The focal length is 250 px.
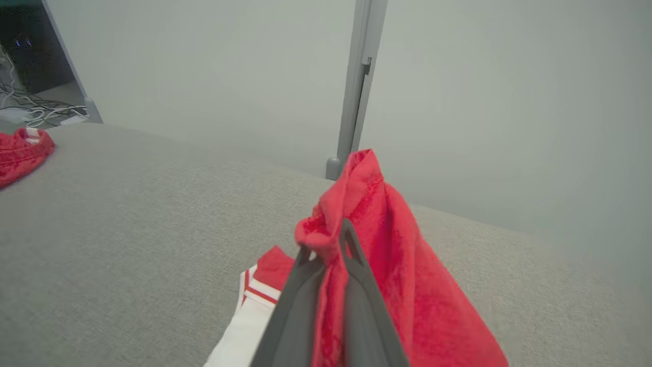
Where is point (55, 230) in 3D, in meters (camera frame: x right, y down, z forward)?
(-0.304, 0.030, 0.271)

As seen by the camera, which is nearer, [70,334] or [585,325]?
[70,334]

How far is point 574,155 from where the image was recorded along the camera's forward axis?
51.0cm

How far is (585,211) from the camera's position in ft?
1.852

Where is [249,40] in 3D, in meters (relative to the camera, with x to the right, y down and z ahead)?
(-0.187, -0.408, 0.618)

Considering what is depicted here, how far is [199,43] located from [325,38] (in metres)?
0.358

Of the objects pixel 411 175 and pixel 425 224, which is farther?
pixel 411 175

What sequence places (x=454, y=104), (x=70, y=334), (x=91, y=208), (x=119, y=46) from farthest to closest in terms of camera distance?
(x=119, y=46), (x=454, y=104), (x=91, y=208), (x=70, y=334)

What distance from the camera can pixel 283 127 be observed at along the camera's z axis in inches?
28.99

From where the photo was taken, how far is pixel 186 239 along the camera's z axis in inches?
11.00

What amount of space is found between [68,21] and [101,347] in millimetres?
1120

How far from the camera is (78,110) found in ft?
4.458

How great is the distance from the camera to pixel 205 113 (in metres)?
0.800

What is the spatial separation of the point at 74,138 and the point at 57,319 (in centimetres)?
40.6

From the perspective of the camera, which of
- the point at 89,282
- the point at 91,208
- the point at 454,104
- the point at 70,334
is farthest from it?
the point at 454,104

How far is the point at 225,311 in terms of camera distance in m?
0.222

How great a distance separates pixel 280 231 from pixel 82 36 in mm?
1051

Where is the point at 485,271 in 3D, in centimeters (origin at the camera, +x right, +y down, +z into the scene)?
(19.0, 8.1, 29.5)

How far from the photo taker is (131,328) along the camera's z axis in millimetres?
204

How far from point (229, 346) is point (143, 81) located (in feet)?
3.120

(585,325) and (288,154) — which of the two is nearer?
(585,325)

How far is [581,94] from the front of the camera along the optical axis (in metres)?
0.450

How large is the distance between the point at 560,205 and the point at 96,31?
1.397 m
